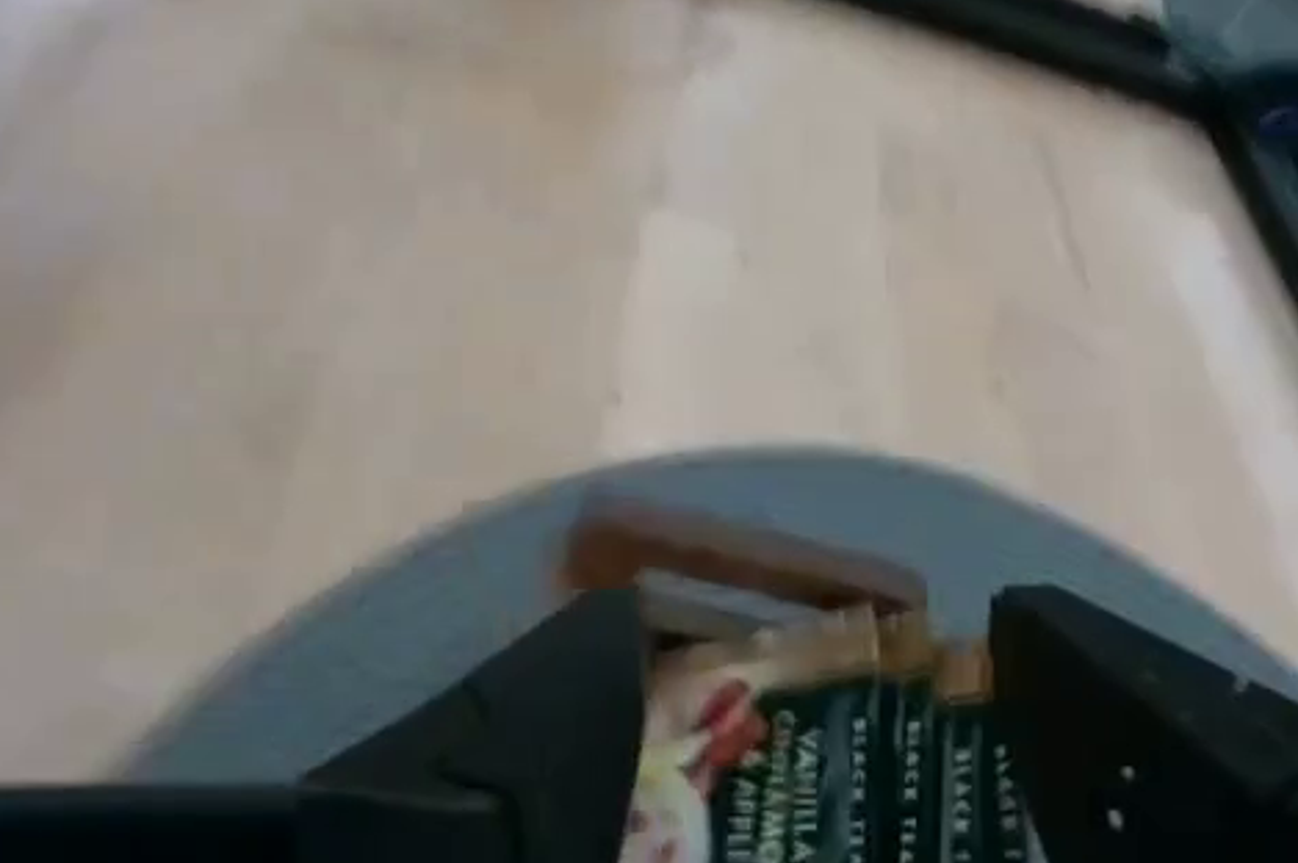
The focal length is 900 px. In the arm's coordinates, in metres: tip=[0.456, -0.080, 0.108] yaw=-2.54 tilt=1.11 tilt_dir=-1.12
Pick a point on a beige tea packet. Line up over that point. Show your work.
Beige tea packet: at (795, 775)
Going straight down, the gripper lands at: (692, 792)
Gap right in the picture ≈ 0.015 m
Gap up in the picture ≈ 0.001 m
Picture right, in the arm's axes = (cos(yaw), sin(yaw)) = (cos(-2.54), sin(-2.54)) = (-0.824, -0.566)
Picture up, in the arm's axes = (-sin(yaw), cos(yaw)) = (0.566, -0.824)
Move = gap right * picture right + gap up * picture up = 0.015 * (-0.824, -0.566) + 0.001 * (0.566, -0.824) = (-0.012, -0.009) m
Goal = tip + move = (0.456, -0.080) + (-0.012, -0.009) = (0.444, -0.089) m
Length of the move = sqrt((-0.012)^2 + (-0.009)^2) = 0.015 m
Lined up before moving (within 0.02 m)? 0.015 < 0.02, so yes
